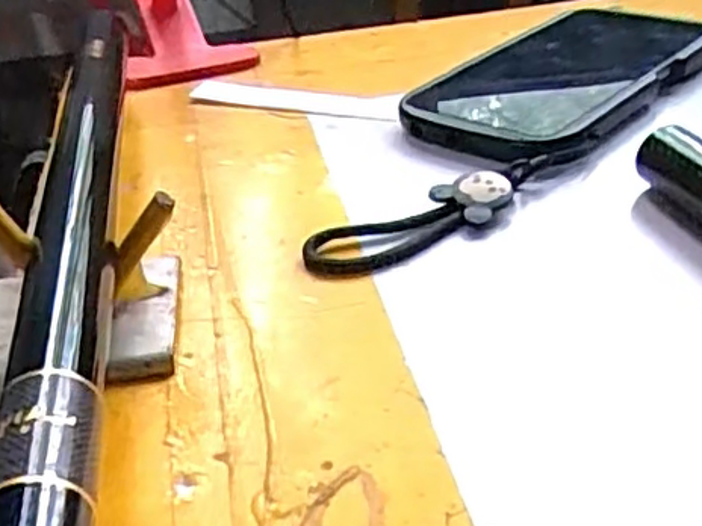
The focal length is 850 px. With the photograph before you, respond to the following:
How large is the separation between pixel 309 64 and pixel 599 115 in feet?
0.55

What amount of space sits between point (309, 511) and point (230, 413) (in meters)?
0.04

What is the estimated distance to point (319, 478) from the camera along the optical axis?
0.650 ft

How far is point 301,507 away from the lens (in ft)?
0.63

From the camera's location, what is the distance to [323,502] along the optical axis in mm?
192

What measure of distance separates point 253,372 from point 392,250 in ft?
0.23

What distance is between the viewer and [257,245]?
0.956ft

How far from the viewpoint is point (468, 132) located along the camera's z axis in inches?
13.24

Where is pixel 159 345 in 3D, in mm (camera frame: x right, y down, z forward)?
(-54, 23, 239)

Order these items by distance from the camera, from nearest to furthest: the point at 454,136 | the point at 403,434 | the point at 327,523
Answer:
the point at 327,523
the point at 403,434
the point at 454,136

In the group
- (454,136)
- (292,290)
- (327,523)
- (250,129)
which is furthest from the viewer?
(250,129)

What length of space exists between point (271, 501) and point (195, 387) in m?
0.05

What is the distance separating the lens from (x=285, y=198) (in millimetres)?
319

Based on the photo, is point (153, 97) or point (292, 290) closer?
point (292, 290)

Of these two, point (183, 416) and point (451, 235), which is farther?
point (451, 235)

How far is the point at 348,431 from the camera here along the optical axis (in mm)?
209

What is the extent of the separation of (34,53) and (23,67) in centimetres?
3.4

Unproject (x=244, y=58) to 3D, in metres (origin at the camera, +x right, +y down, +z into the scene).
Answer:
(-0.057, -0.110, 0.457)

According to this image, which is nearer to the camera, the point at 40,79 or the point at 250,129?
the point at 250,129

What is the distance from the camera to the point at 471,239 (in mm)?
284

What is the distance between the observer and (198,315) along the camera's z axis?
25.7 cm

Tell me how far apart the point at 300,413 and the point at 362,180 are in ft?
0.49

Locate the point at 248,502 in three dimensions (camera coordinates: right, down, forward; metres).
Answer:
(-0.023, 0.054, 0.193)
